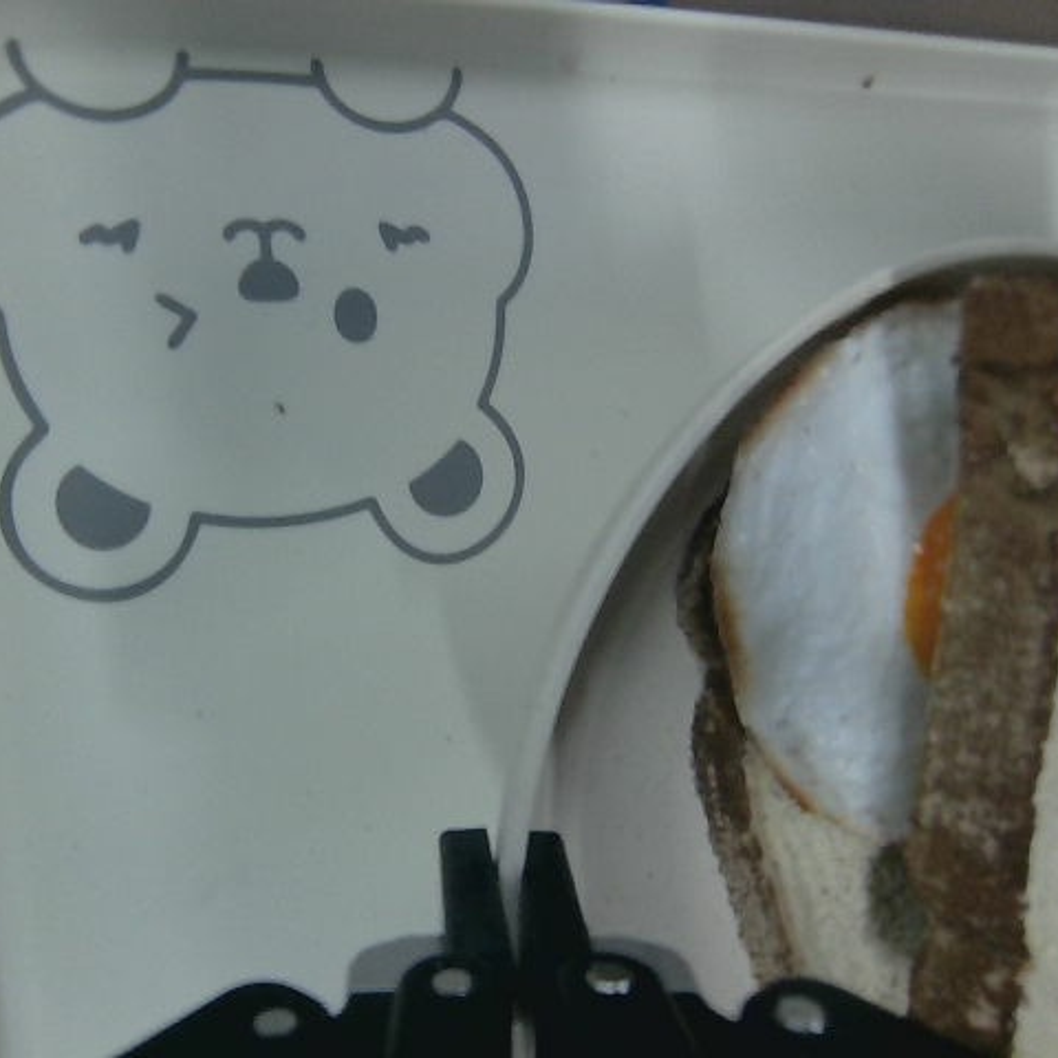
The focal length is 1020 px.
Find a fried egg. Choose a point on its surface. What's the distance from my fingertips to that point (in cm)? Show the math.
Where the fingertips would meet: at (497, 898), depth ≈ 16.0 cm
Fried egg: at (818, 594), depth ≈ 16.9 cm
Ahead = object depth − fingertip depth = 16.9 − 16.0 = 0.9 cm
Right of the fingertips ≈ 5.4 cm
Down from the fingertips ≈ -4.7 cm
Distance = √(ahead² + right² + down²) = √(0.9² + 5.4² + (-4.7)²) = 7.2 cm
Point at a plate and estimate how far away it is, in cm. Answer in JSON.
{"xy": [622, 594], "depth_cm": 18.4}
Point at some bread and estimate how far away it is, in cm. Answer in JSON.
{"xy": [1008, 662], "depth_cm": 15.6}
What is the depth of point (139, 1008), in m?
0.187
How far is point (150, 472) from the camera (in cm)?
18.6
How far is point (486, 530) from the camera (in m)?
0.207
